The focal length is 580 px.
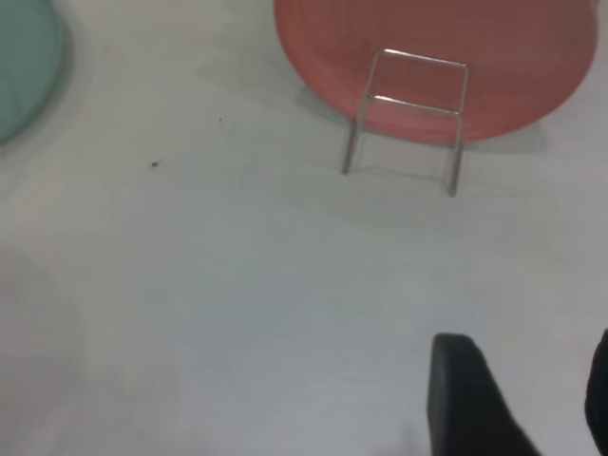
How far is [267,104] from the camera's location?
1.615 ft

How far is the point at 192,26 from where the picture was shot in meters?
0.527

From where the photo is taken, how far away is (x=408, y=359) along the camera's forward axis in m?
0.406

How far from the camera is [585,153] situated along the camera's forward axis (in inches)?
17.87

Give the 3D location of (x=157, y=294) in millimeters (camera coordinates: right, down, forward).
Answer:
(-107, 46, 438)

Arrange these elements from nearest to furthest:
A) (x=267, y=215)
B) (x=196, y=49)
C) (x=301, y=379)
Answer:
(x=301, y=379) < (x=267, y=215) < (x=196, y=49)

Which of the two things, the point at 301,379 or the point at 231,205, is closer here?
the point at 301,379

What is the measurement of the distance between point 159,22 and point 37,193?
19.0cm

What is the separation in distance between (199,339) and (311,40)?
0.768 ft

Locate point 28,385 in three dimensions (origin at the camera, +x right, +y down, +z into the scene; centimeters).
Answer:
(-19.5, 11.0, 42.1)

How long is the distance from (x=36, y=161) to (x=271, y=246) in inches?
8.45

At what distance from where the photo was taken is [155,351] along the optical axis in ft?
1.386

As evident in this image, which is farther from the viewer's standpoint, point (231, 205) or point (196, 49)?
point (196, 49)

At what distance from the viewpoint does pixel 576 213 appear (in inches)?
17.18

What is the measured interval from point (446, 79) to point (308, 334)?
21.2 cm

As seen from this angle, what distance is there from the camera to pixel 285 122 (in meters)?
0.484

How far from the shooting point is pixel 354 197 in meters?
0.455

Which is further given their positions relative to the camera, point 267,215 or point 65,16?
point 65,16

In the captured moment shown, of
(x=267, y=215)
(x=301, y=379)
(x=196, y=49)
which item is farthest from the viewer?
(x=196, y=49)

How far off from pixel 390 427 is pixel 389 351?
0.166 feet

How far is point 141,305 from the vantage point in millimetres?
436

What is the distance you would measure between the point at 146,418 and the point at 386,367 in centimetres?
17.1

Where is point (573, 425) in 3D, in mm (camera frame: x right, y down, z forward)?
(180, 127, 383)
